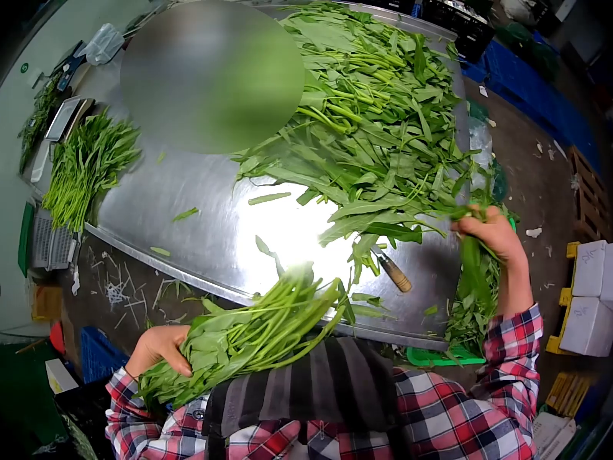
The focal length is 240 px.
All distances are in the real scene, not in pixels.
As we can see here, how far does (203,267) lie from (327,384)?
0.396 metres

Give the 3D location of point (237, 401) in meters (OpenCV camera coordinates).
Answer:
(-0.067, 0.163, 0.174)

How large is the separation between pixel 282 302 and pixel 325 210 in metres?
0.284

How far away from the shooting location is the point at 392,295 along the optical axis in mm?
459

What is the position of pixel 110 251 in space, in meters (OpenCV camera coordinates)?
(-1.479, 0.157, 1.312)

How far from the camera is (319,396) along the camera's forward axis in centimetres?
18.2

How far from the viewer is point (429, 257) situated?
46.7 cm

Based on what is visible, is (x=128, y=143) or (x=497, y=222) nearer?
(x=497, y=222)

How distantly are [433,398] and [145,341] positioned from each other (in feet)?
1.233

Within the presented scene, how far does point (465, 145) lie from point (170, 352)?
76.5cm

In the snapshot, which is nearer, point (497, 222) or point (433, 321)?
point (497, 222)

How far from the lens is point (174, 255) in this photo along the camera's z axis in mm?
505

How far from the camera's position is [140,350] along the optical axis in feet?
0.826

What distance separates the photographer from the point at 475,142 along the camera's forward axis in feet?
2.618

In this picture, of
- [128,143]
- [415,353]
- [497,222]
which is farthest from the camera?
[415,353]

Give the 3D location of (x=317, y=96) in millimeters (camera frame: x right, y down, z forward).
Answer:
(19, -248, 388)

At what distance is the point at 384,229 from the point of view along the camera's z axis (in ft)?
1.549

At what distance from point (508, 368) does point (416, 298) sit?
0.274 m

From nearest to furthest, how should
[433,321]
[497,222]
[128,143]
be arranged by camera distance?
[497,222]
[433,321]
[128,143]

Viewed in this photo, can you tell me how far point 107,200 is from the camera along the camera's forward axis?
54.5cm

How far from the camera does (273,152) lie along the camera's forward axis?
0.521m

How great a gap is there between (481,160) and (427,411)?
101.1cm
